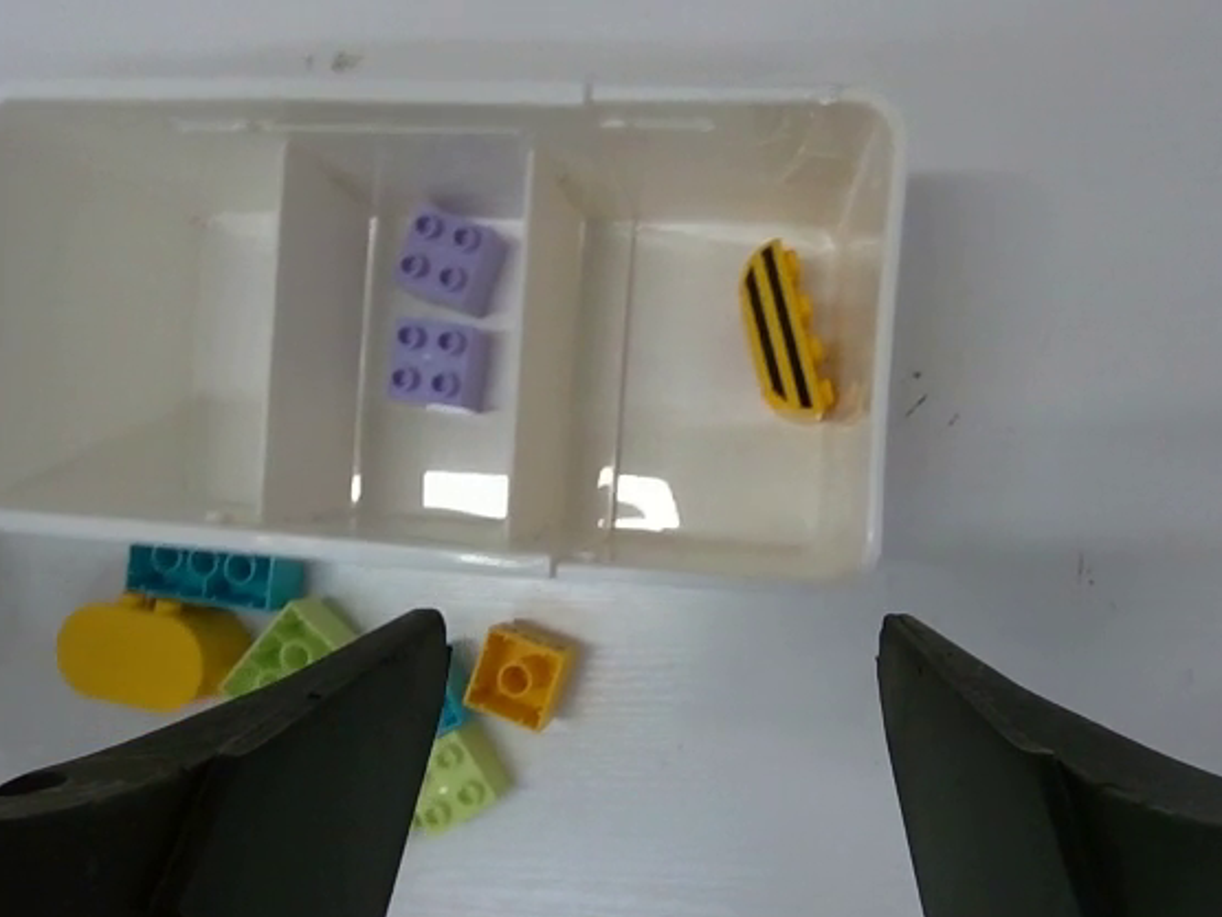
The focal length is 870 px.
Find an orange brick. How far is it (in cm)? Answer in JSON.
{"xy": [515, 674], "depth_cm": 33.1}
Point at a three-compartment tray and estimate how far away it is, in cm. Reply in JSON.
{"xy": [168, 311], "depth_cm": 34.4}
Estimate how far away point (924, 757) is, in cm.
11.8
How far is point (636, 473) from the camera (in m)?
0.34
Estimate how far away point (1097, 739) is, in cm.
9.0
